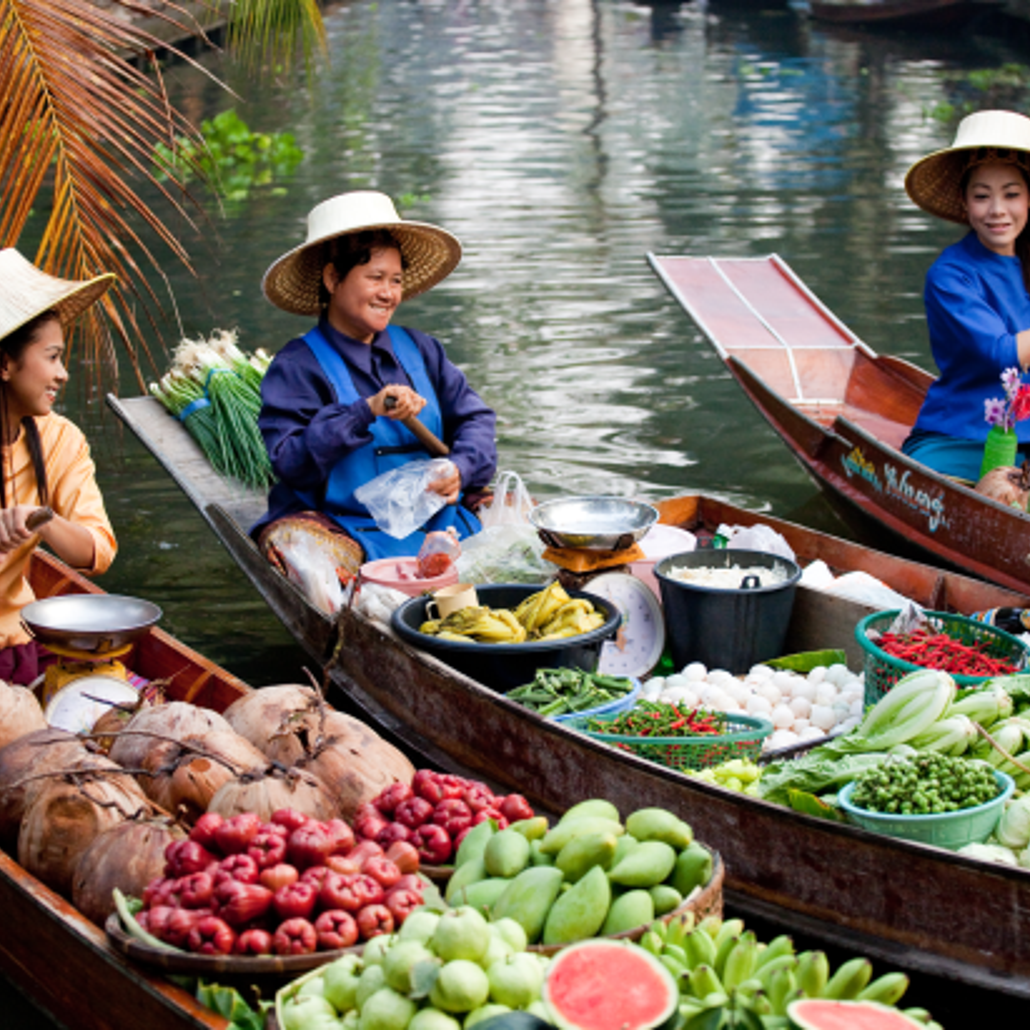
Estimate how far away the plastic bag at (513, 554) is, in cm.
457.0
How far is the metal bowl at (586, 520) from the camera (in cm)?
456.2
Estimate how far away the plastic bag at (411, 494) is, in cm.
473.8
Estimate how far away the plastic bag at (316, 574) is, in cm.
453.1
